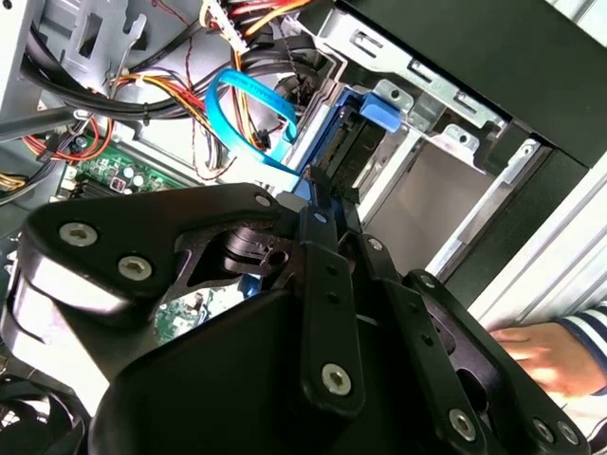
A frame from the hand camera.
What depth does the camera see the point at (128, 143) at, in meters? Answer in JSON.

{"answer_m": 0.311}

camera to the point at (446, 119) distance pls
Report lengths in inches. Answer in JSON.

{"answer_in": 6.4}

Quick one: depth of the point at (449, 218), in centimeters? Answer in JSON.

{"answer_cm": 20.3}

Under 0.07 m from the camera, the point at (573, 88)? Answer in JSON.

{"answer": false}

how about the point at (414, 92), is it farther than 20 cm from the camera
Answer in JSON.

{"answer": false}

